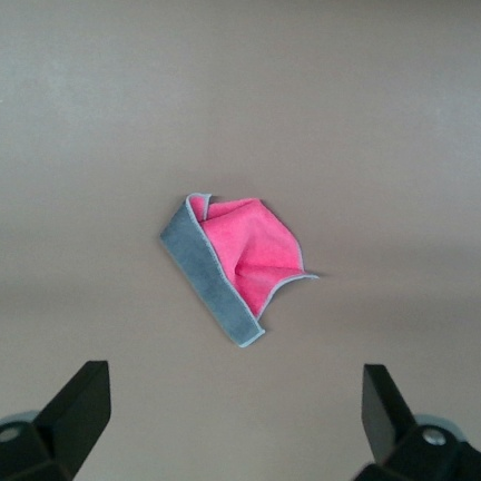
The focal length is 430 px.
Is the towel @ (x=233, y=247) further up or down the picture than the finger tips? up
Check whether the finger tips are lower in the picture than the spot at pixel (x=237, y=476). no
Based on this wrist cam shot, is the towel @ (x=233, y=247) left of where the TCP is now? yes
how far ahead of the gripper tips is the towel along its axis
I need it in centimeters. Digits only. 38.5
